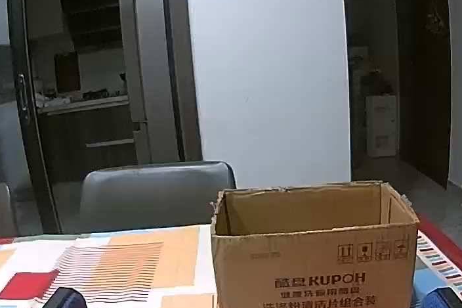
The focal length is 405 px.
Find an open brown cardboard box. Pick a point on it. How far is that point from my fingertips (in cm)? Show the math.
Where the fingertips would meet: at (253, 281), depth ≈ 13.1 cm
Open brown cardboard box: at (315, 265), depth ≈ 43.6 cm
Forward = object depth - fingertip depth = 43.6 - 13.1 = 30.5 cm
Right of the fingertips ≈ 6.8 cm
Down from the fingertips ≈ 6.4 cm
Straight-line distance = √(forward² + right² + down²) = √(30.5² + 6.8² + 6.4²) = 31.9 cm
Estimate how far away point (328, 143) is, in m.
1.614
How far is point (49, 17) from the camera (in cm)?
327.7
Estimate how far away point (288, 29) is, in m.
1.465
